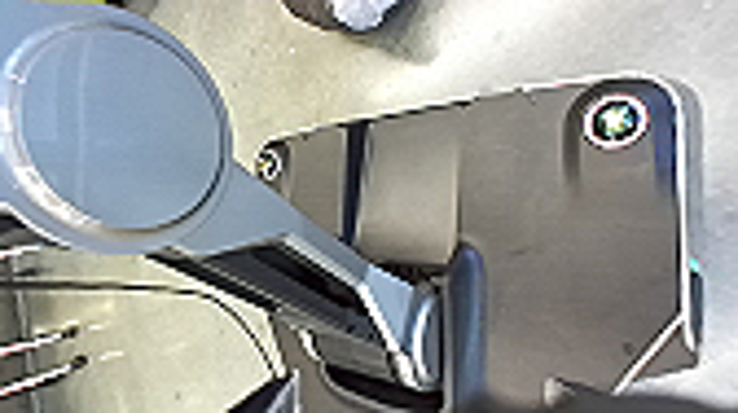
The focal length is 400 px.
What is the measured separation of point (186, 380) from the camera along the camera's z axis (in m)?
1.52

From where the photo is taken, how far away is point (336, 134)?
2.159ft

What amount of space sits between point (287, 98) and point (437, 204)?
678 mm

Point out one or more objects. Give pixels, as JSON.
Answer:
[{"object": "dark form", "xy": [314, 10]}]

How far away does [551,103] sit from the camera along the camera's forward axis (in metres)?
0.45

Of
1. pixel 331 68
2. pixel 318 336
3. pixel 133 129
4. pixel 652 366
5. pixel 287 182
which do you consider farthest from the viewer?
pixel 331 68

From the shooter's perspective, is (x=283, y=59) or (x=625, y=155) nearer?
(x=625, y=155)

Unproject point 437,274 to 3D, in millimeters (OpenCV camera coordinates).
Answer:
(93, 93, 538)

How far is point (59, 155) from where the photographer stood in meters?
0.17

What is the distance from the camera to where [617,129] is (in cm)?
40.7

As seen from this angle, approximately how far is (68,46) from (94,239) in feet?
0.29

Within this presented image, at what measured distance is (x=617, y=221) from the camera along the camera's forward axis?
40.6cm

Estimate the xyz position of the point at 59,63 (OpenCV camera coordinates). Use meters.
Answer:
(-0.136, -0.063, 0.174)

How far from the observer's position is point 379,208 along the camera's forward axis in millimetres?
629

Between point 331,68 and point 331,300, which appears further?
point 331,68

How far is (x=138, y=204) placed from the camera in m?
0.20

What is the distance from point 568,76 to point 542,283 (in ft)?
1.40

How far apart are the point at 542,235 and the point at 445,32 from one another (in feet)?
1.75
